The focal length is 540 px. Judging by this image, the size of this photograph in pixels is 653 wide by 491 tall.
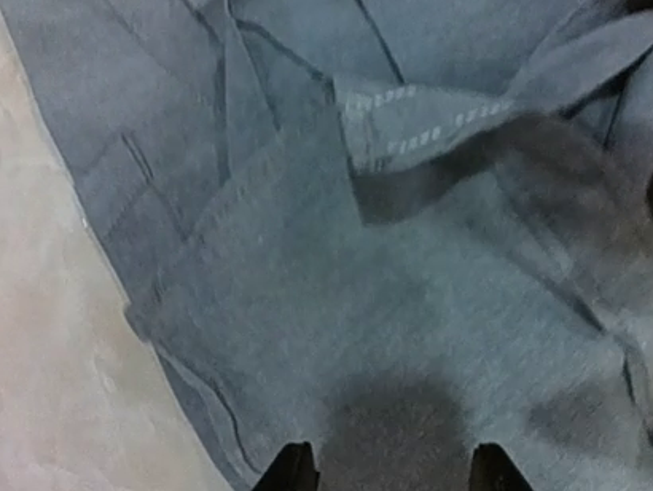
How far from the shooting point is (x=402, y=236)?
0.163 meters

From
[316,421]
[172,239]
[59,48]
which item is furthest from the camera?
[59,48]

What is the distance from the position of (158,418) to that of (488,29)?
7.07 inches

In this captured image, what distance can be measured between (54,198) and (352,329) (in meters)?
0.131

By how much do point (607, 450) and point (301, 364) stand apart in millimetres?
97

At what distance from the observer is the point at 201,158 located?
0.185 metres

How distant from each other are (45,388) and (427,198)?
0.513 feet

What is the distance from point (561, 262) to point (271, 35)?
0.128m

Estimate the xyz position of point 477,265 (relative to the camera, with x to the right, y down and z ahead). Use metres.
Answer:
(0.044, 0.006, 0.157)

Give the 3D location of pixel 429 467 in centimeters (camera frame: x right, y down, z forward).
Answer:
(2.9, 6.6, 14.9)

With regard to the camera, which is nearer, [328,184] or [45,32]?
[328,184]

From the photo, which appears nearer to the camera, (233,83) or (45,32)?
(233,83)

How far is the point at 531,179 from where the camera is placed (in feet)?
0.488

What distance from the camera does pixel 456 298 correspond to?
0.156m

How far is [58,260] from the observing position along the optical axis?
0.195 m

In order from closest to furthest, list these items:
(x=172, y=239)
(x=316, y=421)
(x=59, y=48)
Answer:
(x=316, y=421), (x=172, y=239), (x=59, y=48)

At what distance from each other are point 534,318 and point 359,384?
5.5cm

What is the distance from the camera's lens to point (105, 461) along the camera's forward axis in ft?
0.584

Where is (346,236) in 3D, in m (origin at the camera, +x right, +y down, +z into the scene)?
(0.006, -0.003, 0.165)

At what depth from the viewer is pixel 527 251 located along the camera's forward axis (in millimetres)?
152

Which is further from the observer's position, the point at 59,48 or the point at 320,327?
the point at 59,48

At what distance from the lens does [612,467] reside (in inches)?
5.57

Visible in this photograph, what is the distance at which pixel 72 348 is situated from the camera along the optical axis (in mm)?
187
